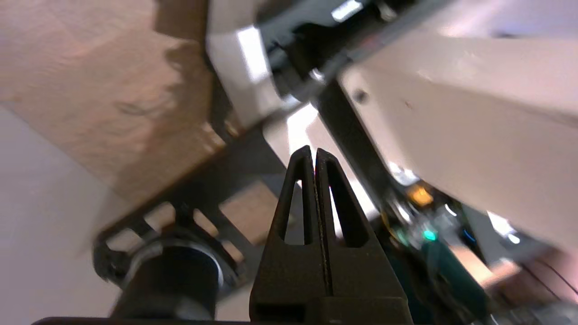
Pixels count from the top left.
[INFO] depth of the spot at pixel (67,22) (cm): 65.6
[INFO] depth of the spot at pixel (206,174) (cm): 28.3
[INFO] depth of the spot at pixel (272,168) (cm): 28.6
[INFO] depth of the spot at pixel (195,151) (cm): 89.0
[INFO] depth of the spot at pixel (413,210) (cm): 34.9
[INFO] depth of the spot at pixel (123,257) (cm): 30.7
